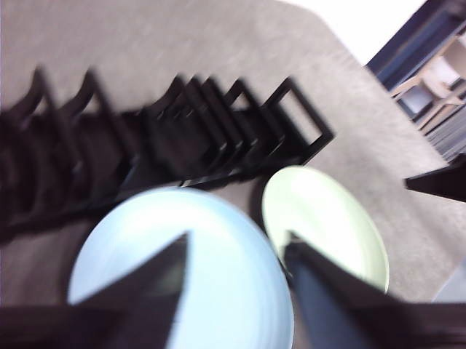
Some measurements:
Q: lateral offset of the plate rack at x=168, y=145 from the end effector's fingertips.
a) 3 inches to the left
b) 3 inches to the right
a)
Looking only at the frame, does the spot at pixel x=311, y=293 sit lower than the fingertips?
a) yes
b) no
a)
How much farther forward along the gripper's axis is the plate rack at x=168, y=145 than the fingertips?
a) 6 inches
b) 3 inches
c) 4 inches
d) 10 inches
d)
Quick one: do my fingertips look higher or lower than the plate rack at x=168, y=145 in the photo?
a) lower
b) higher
a)
